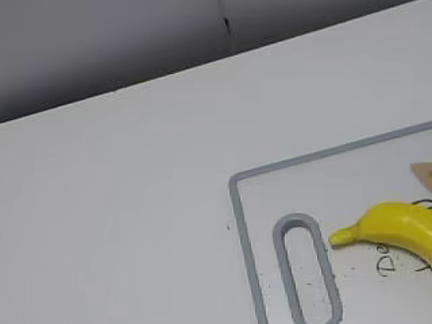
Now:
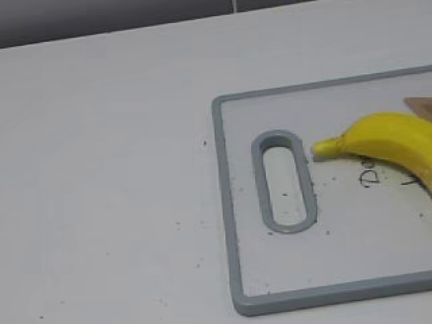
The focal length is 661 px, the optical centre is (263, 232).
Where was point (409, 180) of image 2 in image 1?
[422, 266]
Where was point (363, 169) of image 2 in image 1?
[379, 255]
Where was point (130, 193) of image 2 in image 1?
[169, 294]
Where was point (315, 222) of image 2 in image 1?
[340, 320]
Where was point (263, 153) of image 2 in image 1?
[284, 236]
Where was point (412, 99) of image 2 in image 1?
[418, 165]
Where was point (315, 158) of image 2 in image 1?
[333, 246]
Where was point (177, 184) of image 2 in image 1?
[210, 280]
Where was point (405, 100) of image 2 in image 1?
[412, 167]
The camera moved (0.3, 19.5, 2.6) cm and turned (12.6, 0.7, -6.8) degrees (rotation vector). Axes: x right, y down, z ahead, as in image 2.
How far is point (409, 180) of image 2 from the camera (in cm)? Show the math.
In image 1: (422, 266)
Lens distortion: small
Without the rotation = (422, 266) rotated by (-12.6, -0.7, 6.8) degrees = (405, 434)
Shift in y = 434 - 180 = 254 px
Pixels from centre = 434 - 232 = 202 px
Depth = (focal length * move down - pixels from centre * move ahead) / shift = (661 * 19.5 - 202 * 2.6) / 254 = (12889.5 - 525.2) / 254 = 12364.3 / 254 = 48.7 cm
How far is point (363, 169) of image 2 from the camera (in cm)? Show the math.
In image 1: (379, 255)
Lens distortion: small
Without the rotation = (379, 255) rotated by (-12.6, -0.7, 6.8) degrees = (362, 417)
Shift in y = 417 - 169 = 248 px
Pixels from centre = 417 - 232 = 185 px
Depth = (focal length * move down - pixels from centre * move ahead) / shift = (661 * 19.5 - 185 * 2.6) / 248 = (12889.5 - 481) / 248 = 12408.5 / 248 = 50.0 cm
